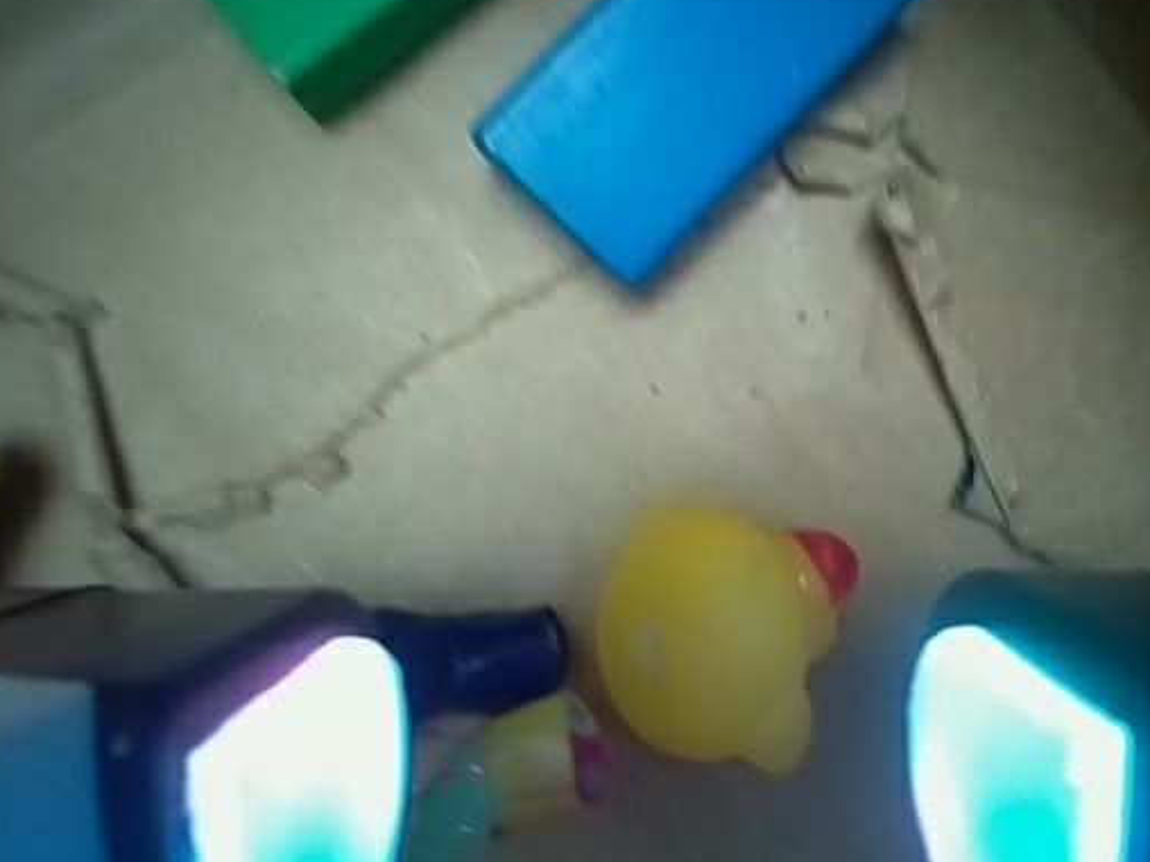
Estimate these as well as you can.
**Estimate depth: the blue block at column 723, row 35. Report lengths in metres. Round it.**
Estimated at 0.09m.

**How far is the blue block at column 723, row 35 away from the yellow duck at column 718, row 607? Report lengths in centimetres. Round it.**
Around 7cm, point to point.

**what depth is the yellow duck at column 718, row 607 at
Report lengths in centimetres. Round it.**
I'd say 9cm.

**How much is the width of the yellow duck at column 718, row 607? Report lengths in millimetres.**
27mm

